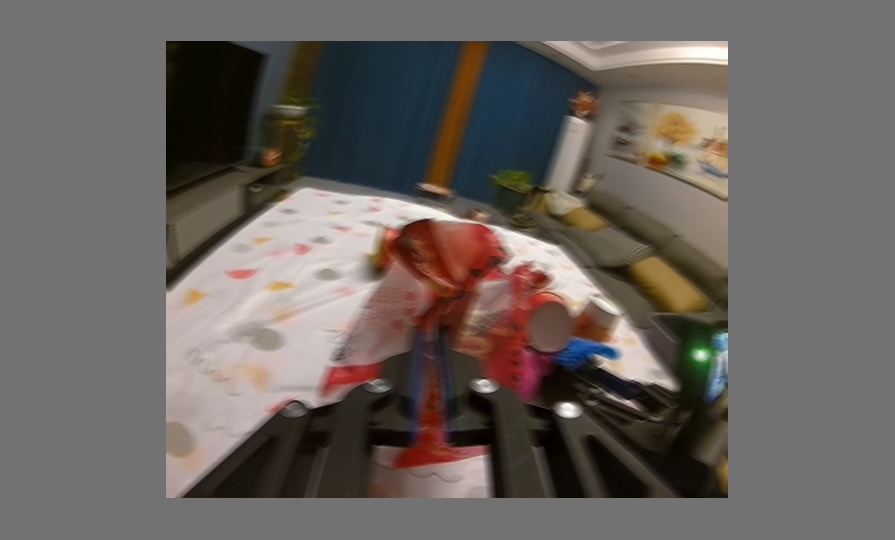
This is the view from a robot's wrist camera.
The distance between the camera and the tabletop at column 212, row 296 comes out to 0.23 metres.
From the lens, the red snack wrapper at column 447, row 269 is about 0.13 metres away.
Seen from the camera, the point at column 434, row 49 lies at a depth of 2.49 metres.
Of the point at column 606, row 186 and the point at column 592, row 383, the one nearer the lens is the point at column 592, row 383.
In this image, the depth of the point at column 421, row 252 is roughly 0.13 metres.
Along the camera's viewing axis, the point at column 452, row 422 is 0.06 metres out.
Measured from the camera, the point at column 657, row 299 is 1.44 metres away.
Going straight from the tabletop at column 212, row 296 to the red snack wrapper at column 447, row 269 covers 0.30 metres.
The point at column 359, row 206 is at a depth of 0.62 metres.
